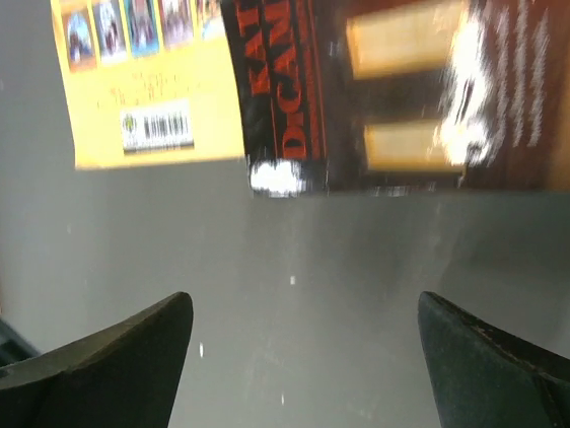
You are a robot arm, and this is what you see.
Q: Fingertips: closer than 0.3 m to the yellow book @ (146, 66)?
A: Yes
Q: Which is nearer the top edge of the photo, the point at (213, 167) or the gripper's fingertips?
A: The point at (213, 167)
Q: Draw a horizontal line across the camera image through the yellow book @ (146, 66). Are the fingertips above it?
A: No
